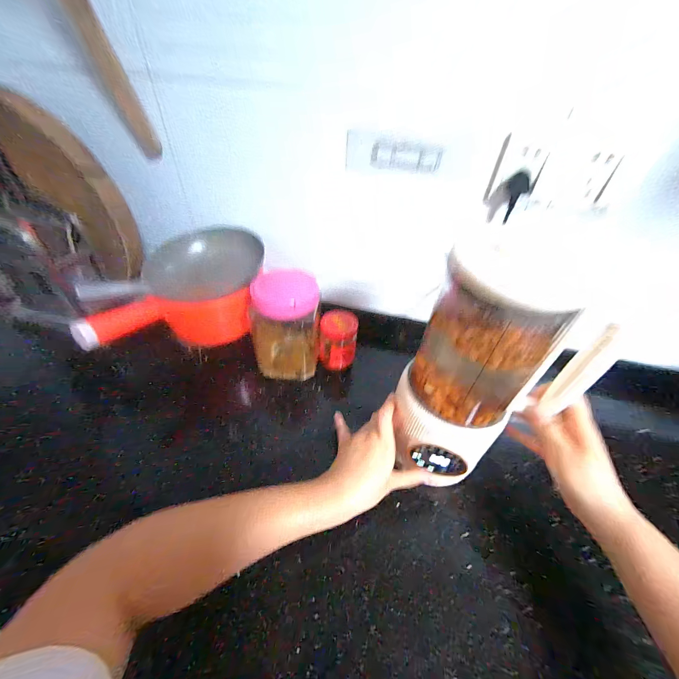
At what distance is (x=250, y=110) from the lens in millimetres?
553

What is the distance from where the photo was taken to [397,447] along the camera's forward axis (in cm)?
39.1

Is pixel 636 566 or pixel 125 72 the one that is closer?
pixel 636 566

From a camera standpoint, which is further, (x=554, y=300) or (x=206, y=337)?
(x=554, y=300)

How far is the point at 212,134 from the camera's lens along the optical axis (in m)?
0.532

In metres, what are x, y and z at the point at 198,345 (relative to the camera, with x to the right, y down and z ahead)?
(-0.252, 0.010, 0.514)

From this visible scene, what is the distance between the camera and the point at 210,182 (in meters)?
0.562

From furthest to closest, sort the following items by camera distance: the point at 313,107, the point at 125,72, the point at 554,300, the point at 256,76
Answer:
the point at 554,300 → the point at 313,107 → the point at 256,76 → the point at 125,72

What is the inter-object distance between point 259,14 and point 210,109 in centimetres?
17.9

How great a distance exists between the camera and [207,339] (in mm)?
521

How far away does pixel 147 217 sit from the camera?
52.1 cm

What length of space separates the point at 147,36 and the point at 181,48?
49mm

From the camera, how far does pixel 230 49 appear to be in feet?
1.620

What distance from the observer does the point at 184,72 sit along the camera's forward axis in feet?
1.522

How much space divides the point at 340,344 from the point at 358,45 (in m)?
0.623

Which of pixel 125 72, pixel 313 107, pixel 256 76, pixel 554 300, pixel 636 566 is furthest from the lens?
pixel 554 300

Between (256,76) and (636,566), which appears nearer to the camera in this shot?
(636,566)

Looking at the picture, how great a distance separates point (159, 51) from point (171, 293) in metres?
0.359

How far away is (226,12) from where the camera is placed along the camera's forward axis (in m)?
0.471

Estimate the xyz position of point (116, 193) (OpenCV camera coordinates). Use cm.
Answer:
(-37.5, -24.5, 48.4)

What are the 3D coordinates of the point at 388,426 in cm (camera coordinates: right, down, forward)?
(6.3, 11.2, 37.1)

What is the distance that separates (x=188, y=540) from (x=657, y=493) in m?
0.828

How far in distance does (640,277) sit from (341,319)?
0.676 m
